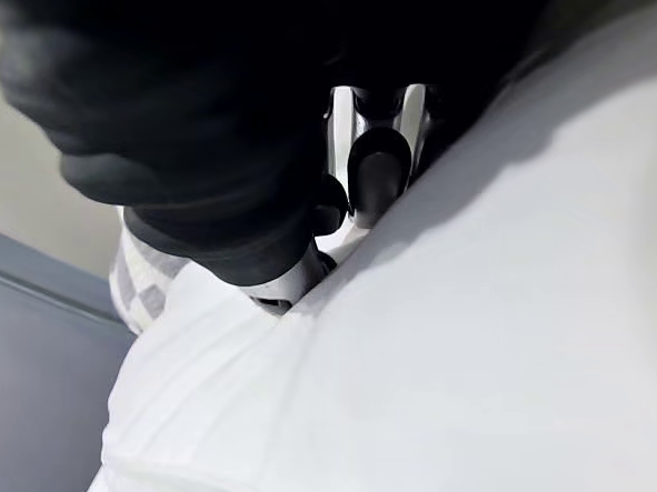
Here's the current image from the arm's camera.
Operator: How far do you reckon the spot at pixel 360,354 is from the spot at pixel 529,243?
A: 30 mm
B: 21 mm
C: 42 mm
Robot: C
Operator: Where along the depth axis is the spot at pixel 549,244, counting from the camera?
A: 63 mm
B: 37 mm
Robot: A
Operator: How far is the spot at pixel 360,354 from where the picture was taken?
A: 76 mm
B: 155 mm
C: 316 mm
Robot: A
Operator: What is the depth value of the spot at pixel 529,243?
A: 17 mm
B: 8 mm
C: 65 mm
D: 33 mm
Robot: C
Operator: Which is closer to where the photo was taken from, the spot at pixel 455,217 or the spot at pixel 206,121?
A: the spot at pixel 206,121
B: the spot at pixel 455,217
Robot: A
